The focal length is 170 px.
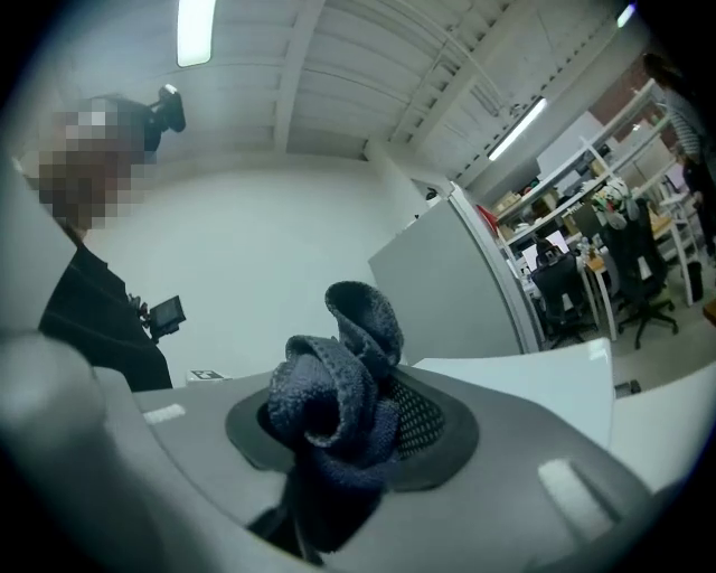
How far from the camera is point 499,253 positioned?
422 millimetres

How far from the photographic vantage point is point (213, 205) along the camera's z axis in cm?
81.8

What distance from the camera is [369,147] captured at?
152.0 cm

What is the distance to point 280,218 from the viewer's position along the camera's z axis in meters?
0.96

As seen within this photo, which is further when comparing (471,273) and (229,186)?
(229,186)

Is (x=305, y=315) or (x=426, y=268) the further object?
(x=305, y=315)

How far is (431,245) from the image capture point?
626mm

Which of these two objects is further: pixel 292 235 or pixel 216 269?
pixel 292 235

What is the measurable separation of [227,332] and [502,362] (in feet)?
3.13

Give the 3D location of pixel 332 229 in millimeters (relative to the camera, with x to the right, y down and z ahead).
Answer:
(-156, -342, 1068)

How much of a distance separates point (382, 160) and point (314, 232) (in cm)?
109.5

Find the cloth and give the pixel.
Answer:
[337,393]

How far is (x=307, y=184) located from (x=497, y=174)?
3237 mm

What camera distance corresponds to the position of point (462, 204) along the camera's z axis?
19.21 inches

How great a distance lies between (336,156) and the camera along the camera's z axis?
5.234 feet

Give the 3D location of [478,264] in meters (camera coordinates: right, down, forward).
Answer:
(0.410, -0.060, 0.498)

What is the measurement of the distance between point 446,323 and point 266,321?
0.79m

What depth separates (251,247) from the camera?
0.83 metres
